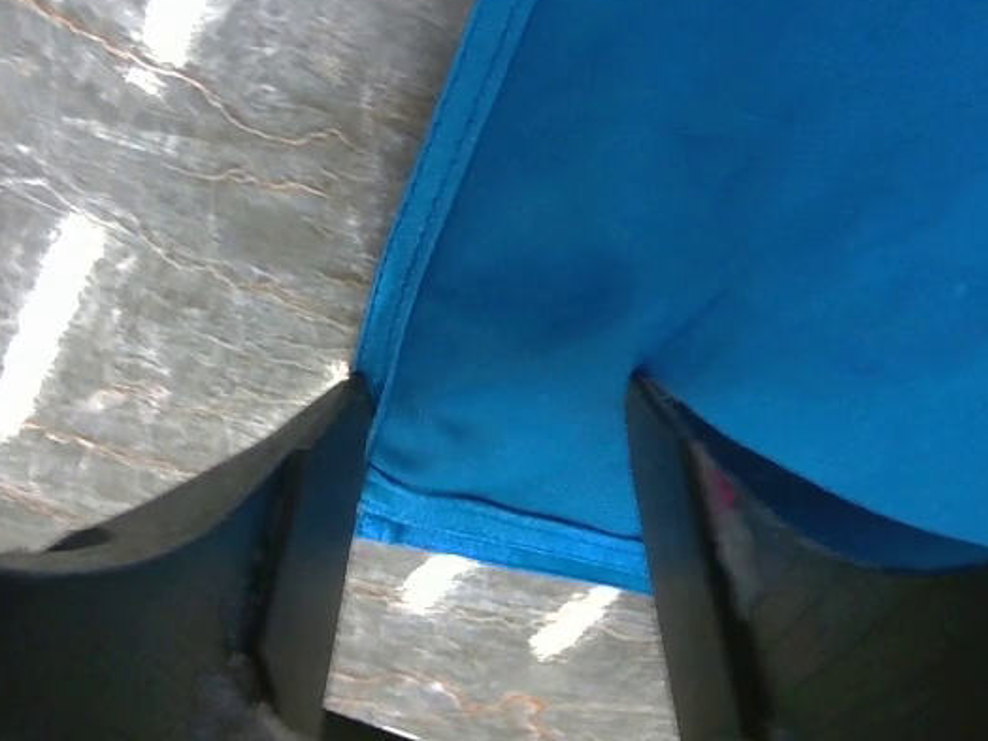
| sideways offset of the blue fabric at [768, 148] from fingertips (millimetres) | 46 to the right |
| the blue fabric at [768, 148] forward distance from tips along the gripper's pointing direction (millimetres) | 16 |
